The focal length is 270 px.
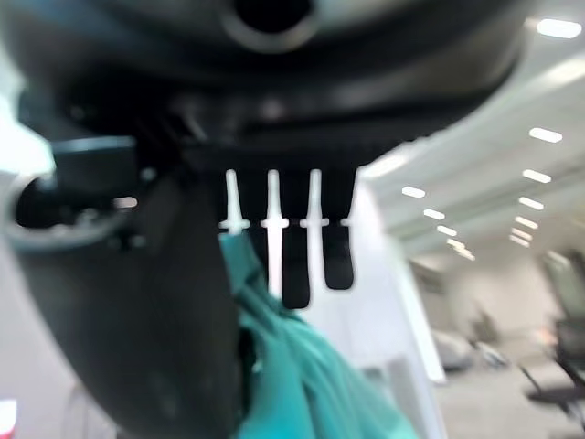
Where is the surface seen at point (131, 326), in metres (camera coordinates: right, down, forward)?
(-0.037, 0.023, 0.064)

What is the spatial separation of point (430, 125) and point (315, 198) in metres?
0.055

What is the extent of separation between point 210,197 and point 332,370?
0.084 metres

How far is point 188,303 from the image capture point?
0.070m

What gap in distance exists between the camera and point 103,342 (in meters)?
0.065

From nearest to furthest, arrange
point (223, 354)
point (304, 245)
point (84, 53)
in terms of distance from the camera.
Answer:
point (84, 53)
point (223, 354)
point (304, 245)

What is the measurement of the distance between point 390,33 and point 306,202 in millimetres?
66

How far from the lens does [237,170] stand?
82 millimetres

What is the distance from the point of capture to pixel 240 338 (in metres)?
0.092

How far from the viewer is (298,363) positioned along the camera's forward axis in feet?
0.346

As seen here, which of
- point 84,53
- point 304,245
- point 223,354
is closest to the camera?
point 84,53

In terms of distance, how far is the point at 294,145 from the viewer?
0.066m

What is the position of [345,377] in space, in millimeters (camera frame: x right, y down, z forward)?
(23, 62, 115)

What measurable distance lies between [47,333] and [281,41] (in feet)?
0.272

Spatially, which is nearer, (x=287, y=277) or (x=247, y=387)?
(x=247, y=387)

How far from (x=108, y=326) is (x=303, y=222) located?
74 millimetres

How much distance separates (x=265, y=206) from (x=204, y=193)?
40mm

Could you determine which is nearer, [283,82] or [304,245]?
[283,82]

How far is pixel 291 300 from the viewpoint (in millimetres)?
117

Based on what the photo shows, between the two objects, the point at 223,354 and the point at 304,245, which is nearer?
the point at 223,354

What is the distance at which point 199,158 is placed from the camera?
0.070 metres

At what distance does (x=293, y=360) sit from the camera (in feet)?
0.341

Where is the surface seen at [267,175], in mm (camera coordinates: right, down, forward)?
(-8, -18, 93)
